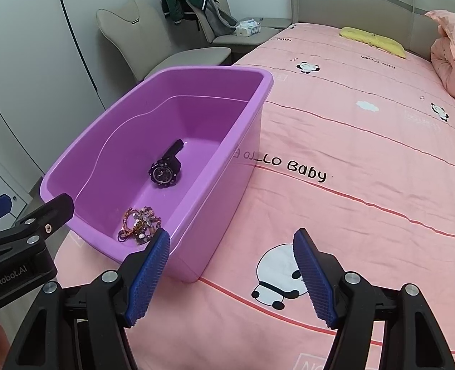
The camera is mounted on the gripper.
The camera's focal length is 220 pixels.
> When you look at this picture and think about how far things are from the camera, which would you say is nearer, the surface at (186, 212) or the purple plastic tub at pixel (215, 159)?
The surface at (186, 212)
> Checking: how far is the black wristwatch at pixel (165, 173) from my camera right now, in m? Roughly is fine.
0.42 m
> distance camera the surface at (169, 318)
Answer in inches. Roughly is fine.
11 in
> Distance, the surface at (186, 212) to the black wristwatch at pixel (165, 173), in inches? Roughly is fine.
10 in
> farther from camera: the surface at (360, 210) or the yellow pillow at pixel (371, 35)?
The yellow pillow at pixel (371, 35)
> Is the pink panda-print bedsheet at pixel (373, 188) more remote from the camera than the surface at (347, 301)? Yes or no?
Yes
